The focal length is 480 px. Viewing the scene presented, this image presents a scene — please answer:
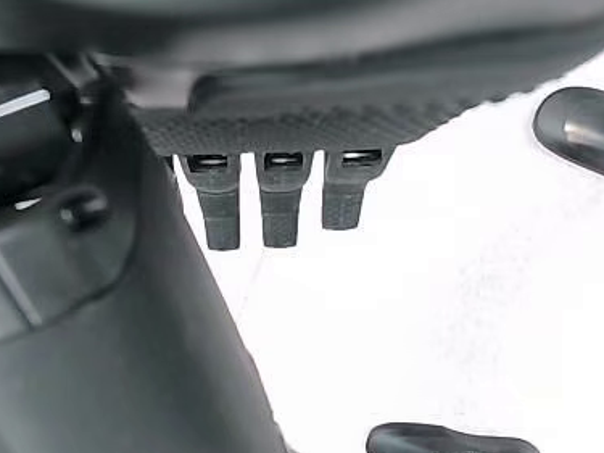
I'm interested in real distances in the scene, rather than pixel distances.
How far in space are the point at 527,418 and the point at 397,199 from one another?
282mm

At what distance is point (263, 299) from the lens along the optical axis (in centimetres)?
61.8

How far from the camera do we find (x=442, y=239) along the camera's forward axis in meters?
0.579

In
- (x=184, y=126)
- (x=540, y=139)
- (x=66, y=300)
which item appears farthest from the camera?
(x=540, y=139)

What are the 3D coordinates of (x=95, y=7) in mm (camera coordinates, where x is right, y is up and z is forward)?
(-19, 20, 44)

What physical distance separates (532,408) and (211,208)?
53.0 centimetres

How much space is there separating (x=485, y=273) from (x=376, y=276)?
4.50 inches

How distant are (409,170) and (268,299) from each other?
0.734 ft

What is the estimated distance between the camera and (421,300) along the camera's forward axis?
1.906ft

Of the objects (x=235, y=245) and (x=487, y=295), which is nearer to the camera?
(x=235, y=245)

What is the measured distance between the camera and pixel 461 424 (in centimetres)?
56.9

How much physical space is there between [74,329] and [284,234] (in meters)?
0.152

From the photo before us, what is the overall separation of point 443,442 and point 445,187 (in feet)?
0.959

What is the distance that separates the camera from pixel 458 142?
0.577m

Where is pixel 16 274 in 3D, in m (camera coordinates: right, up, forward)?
(-0.028, -0.004, 0.043)

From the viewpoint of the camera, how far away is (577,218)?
0.555 m

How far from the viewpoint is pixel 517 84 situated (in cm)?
6.4

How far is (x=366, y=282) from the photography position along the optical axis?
59.2 cm

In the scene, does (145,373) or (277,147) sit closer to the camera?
(145,373)

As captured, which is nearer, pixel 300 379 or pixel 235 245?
pixel 235 245

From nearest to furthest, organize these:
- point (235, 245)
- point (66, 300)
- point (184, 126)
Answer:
point (66, 300) < point (184, 126) < point (235, 245)

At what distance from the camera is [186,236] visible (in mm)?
61

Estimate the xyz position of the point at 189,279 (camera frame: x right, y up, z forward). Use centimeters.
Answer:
(-1.4, -0.6, 5.9)
